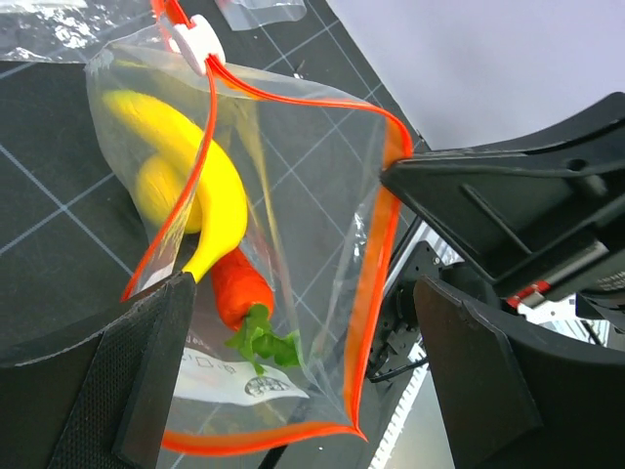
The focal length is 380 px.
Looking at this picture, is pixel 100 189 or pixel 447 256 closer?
pixel 100 189

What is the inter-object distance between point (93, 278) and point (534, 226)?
31.6 cm

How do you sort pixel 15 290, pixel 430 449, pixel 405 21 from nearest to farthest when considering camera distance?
pixel 15 290 → pixel 430 449 → pixel 405 21

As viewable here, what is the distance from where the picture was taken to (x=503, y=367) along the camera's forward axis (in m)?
0.083

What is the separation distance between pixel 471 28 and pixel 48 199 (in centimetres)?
53.7

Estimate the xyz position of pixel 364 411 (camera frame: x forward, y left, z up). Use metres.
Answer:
(0.440, -0.059, -0.202)

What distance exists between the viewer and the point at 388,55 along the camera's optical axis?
0.598 metres

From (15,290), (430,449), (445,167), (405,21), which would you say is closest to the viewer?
(445,167)

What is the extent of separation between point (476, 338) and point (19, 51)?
1.296 ft

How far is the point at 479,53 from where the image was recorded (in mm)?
528

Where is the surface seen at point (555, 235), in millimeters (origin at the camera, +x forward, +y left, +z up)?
(167, -106, 0)

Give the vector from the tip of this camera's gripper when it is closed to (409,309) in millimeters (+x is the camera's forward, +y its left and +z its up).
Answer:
(326, -123, -72)

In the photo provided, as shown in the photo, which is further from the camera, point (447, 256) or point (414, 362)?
point (447, 256)

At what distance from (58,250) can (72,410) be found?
27.8 cm

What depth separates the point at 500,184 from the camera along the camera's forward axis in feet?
0.539

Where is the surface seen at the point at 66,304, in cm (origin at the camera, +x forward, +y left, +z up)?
(29.8, 19.3, -5.3)

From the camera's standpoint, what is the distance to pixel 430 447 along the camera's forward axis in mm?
492

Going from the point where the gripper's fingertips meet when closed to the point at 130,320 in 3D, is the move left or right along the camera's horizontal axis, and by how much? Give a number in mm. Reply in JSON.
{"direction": "left", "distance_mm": 43}

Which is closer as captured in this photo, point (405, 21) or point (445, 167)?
point (445, 167)

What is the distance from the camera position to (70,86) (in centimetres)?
32.9

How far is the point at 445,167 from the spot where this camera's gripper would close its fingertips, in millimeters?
80

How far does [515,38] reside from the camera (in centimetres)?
49.4

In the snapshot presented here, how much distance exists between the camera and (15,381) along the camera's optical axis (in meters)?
0.058

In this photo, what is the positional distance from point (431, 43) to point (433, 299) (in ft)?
1.763

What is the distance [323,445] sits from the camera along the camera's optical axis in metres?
0.403

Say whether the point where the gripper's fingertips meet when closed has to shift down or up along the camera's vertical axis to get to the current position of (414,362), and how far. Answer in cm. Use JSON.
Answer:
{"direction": "down", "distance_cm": 14.6}

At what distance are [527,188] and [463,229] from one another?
1.28 inches
